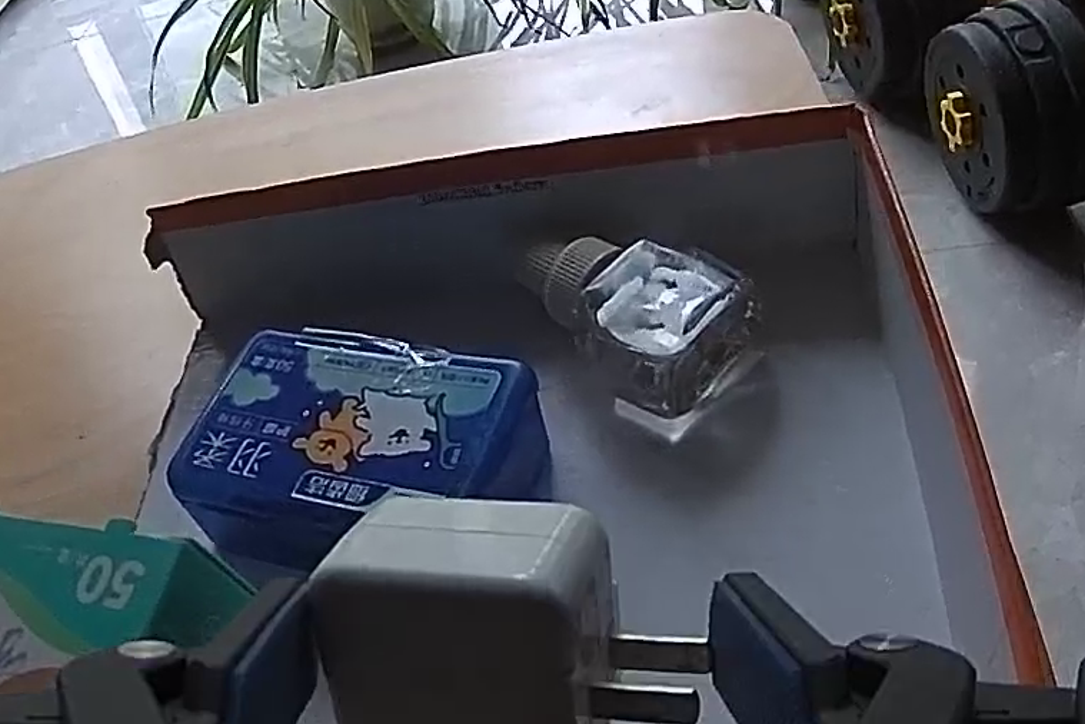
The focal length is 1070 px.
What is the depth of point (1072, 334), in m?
0.740
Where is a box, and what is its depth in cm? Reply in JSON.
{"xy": [322, 422], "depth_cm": 26.3}
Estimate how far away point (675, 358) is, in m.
0.265
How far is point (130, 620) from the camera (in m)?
0.149
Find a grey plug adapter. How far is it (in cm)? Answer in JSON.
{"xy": [472, 654], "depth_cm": 12.6}
